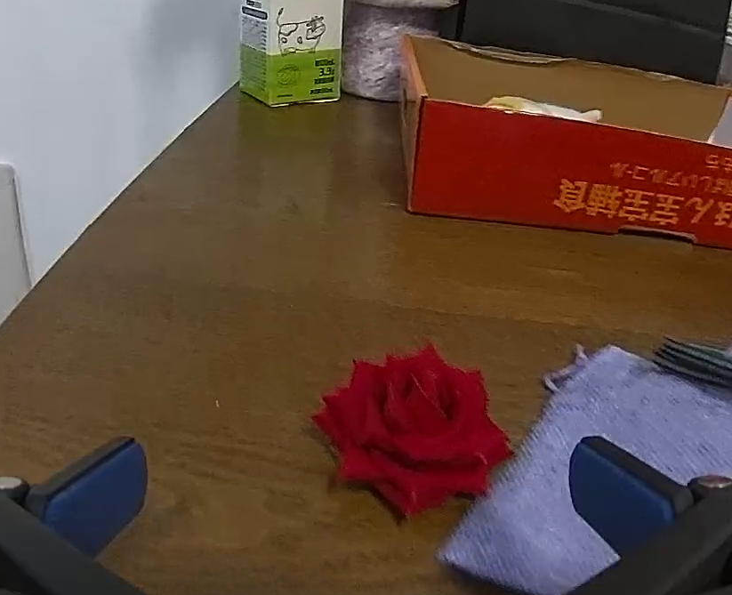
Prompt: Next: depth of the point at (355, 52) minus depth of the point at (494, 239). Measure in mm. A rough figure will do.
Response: The difference in camera distance, the point at (355, 52) minus the point at (494, 239), is 211 mm.

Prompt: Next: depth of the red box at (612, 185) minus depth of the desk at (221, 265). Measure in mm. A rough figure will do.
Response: The difference in camera distance, the red box at (612, 185) minus the desk at (221, 265), is 49 mm.

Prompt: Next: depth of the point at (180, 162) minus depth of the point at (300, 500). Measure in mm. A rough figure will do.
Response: The difference in camera distance, the point at (180, 162) minus the point at (300, 500), is 233 mm.

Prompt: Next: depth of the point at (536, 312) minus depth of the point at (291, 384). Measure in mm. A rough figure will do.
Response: The difference in camera distance, the point at (536, 312) minus the point at (291, 384), is 58 mm.

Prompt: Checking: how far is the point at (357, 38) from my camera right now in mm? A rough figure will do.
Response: The point at (357, 38) appears at a camera distance of 584 mm.

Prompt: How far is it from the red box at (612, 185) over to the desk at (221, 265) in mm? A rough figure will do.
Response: The distance from the red box at (612, 185) to the desk at (221, 265) is 231 mm.

